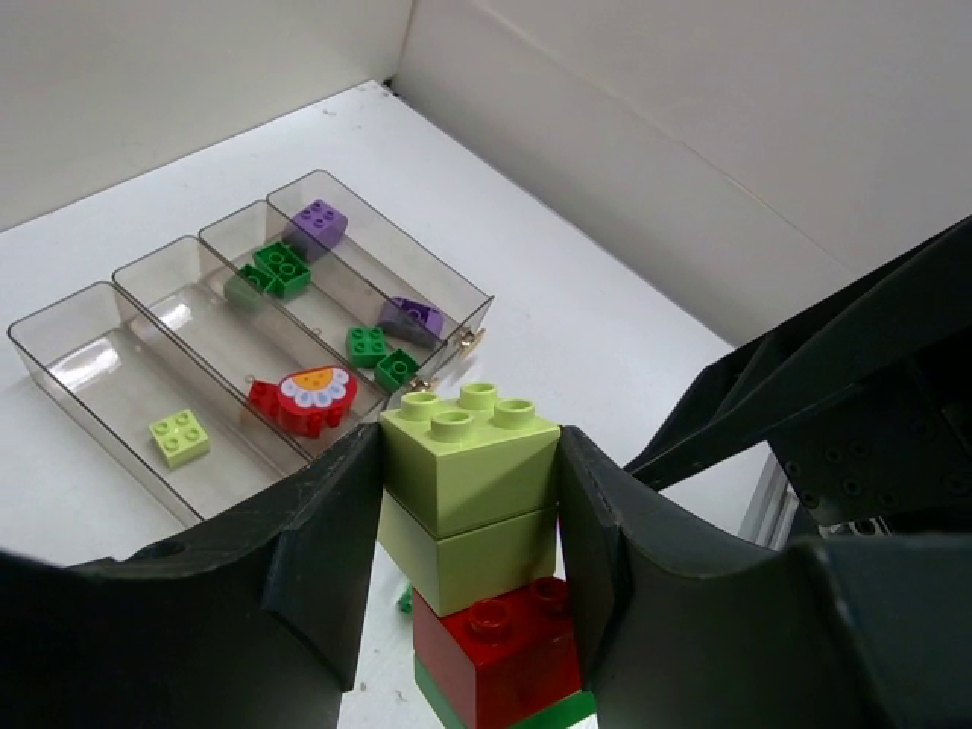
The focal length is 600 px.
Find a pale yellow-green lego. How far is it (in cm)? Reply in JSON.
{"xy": [467, 463], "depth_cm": 12.2}
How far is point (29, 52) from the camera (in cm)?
44.2
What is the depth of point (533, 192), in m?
0.844
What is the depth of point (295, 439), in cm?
48.9
